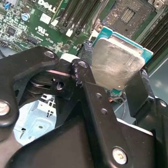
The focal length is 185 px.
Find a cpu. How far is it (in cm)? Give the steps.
Pixel: (115, 62)
Edges: (92, 49), (134, 73)
Apparent span = √((134 - 92)² + (73 - 49)²) = 48 px
True span ≈ 4.0 cm
Depth = focal length × true span / apparent span = 185 × 4.0 / 48 = 15.4 cm
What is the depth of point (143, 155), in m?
0.08
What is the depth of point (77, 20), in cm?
26.0
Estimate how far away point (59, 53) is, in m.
0.29
